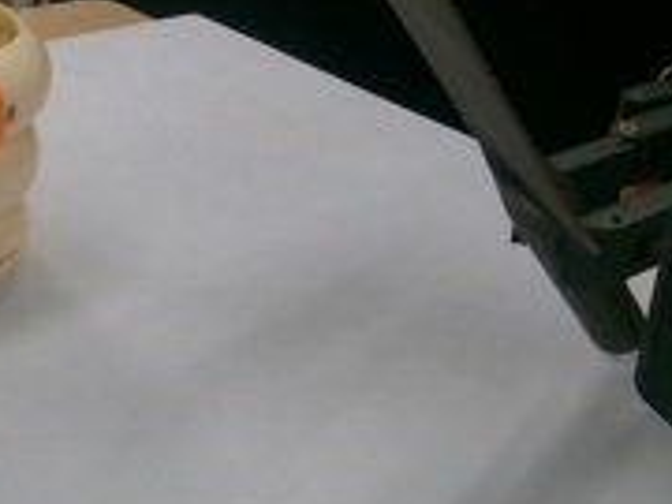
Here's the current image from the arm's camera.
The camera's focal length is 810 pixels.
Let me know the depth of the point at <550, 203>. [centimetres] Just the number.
22.6

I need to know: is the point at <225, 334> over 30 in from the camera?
no

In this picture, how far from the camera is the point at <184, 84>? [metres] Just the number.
0.534

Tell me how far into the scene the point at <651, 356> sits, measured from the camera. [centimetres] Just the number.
10.5

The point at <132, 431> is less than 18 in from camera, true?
yes

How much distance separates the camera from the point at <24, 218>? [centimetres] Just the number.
30.4

